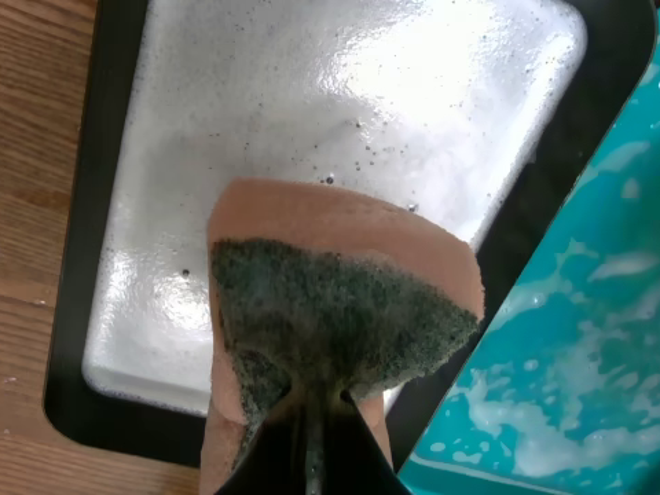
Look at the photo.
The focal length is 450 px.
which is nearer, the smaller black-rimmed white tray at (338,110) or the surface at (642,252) The smaller black-rimmed white tray at (338,110).
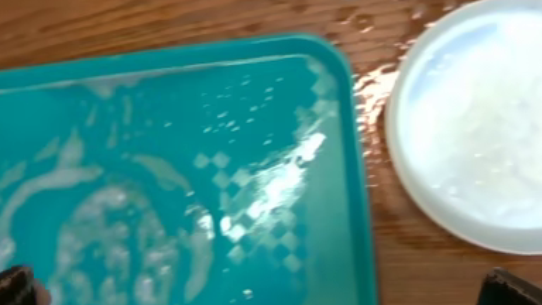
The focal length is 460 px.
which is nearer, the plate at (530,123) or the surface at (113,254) The plate at (530,123).
